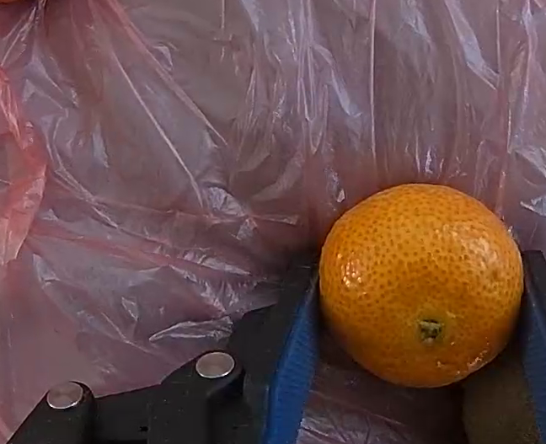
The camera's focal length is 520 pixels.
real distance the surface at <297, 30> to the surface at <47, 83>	2.3in
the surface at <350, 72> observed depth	4.1in
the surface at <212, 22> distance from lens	4.2in
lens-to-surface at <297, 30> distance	4.2in
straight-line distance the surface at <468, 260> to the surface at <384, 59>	1.8in
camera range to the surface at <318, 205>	4.3in
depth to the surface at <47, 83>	4.2in
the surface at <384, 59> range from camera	4.1in
